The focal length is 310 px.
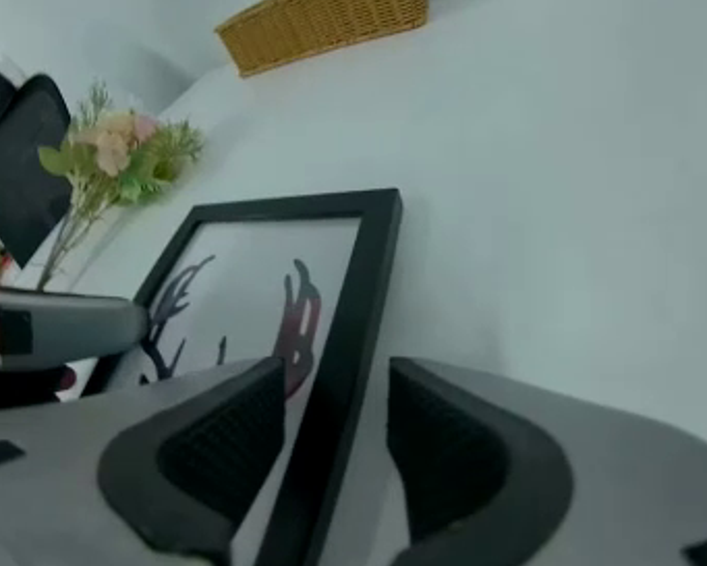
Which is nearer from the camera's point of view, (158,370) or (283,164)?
(158,370)

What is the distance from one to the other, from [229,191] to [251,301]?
118mm

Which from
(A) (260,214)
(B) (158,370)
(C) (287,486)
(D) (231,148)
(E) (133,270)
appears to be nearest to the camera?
(C) (287,486)

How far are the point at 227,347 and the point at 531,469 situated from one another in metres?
0.12

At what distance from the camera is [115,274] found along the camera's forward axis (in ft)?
0.72

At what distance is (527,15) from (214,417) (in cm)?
39.7

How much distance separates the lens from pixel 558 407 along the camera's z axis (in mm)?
73

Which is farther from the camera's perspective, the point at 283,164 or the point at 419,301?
the point at 283,164

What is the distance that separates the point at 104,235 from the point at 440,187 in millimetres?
322

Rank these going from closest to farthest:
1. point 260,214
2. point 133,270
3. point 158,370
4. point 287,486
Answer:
point 287,486 < point 158,370 < point 260,214 < point 133,270

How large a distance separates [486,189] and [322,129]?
144 millimetres

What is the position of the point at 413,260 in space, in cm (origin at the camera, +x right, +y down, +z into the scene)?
(2.7, -1.0, 14.0)

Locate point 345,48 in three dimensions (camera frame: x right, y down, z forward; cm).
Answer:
(-0.9, -29.2, 32.1)

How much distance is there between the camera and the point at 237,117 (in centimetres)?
31.0

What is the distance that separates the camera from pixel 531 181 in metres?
0.14

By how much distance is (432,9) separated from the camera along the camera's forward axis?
307 mm

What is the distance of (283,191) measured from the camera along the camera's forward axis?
0.20 meters

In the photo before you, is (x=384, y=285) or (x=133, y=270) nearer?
(x=384, y=285)

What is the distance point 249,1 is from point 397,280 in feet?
1.94

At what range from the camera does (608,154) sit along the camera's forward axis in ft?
0.41

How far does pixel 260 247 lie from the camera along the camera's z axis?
16.6 centimetres

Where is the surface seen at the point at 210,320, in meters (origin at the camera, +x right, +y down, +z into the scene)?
(-0.070, 0.021, 0.151)

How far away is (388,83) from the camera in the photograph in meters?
0.23
